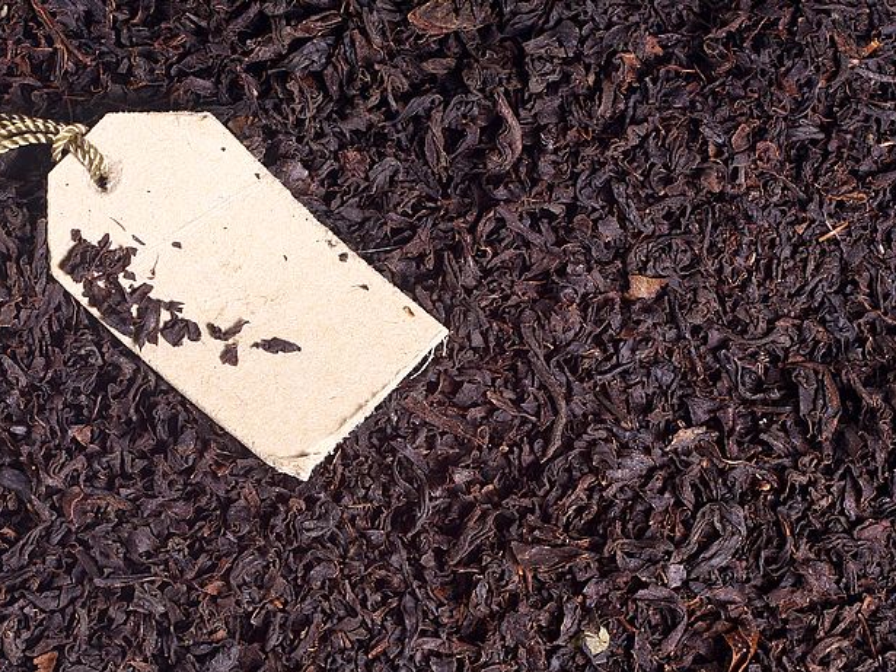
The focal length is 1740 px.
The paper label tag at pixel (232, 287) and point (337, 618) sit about 4.7 cm from each other.
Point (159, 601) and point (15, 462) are 2.7 cm apart.
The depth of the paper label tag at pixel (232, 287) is 23.5 cm.
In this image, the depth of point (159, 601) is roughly 23.1 cm.
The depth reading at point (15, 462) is 23.2 cm.
